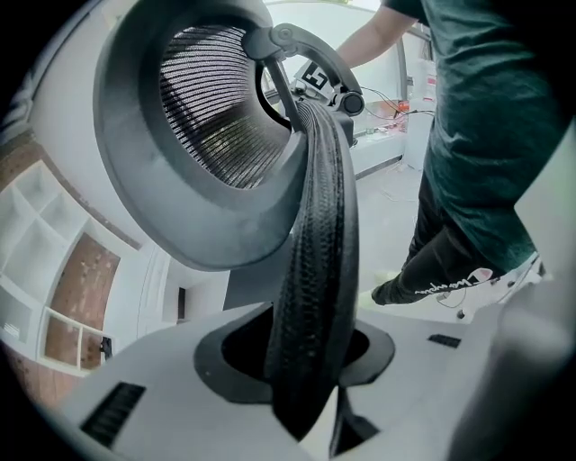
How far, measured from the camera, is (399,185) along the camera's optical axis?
4.025 ft

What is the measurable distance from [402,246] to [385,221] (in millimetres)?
285

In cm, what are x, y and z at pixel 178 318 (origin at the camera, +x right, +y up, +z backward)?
(-117.8, -93.3, -105.2)

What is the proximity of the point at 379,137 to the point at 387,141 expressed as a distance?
113 millimetres

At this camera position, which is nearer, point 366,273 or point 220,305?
point 366,273

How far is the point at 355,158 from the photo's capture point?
127.9cm

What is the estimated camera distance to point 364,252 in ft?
3.437

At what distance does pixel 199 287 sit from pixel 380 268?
1858mm

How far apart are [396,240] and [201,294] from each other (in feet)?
6.675

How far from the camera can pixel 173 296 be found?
1.146 m

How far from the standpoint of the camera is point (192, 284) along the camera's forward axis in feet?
4.489

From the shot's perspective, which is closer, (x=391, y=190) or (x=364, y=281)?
(x=364, y=281)

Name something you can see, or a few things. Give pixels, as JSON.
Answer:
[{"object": "shells", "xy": [135, 379]}]

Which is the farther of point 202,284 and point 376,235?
point 202,284

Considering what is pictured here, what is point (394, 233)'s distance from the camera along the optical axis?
1012 mm

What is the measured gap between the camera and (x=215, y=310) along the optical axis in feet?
3.754

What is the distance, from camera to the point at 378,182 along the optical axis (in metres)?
1.343

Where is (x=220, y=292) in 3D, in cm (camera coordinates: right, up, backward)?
(-70.7, -63.6, -124.9)
